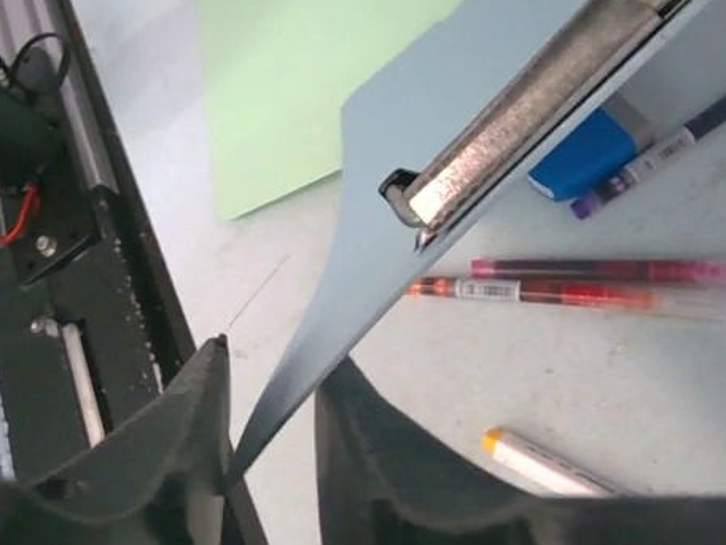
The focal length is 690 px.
In camera coordinates, pixel x=357, y=5 has a depth of 42 centimeters.
The vector from pixel x=725, y=257 to pixel x=255, y=75 has a length of 28 centimeters.
Pixel x=255, y=75 is at a depth of 44 centimeters.
